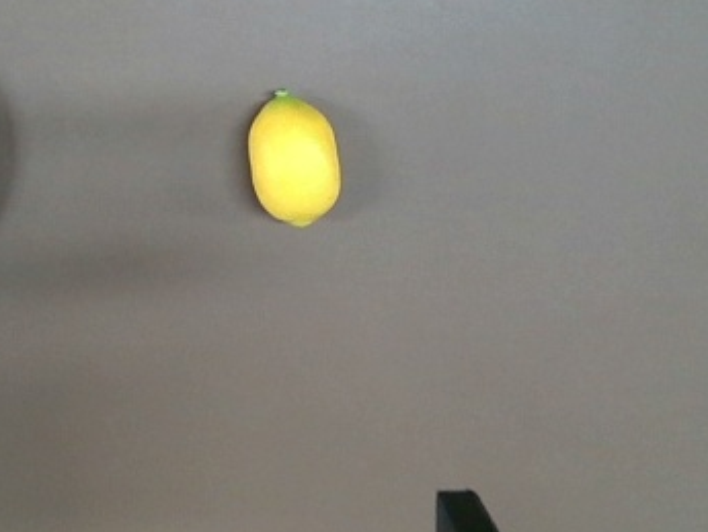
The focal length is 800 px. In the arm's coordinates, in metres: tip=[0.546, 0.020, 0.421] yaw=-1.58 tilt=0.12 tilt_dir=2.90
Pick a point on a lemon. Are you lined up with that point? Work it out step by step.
Lemon: pixel (290, 138)
Where the gripper would land: (251, 168)
Error right in the picture ≈ 0.026 m
Error up in the picture ≈ 0.022 m
Picture right, in the arm's axes = (cos(yaw), sin(yaw)) = (cos(-1.58), sin(-1.58)) = (-0.009, -1.000)
Picture up, in the arm's axes = (-sin(yaw), cos(yaw)) = (1.000, -0.009)
Move = error right * picture right + error up * picture up = 0.026 * (-0.009, -1.000) + 0.022 * (1.000, -0.009) = (0.022, -0.026) m
New position = tip + move = (0.546, 0.020) + (0.022, -0.026) = (0.568, -0.006) m
Distance to move = sqrt(0.022^2 + (-0.026)^2) = 0.034 m
Lined up (within 0.02 m)? 0.034 >= 0.02, so no
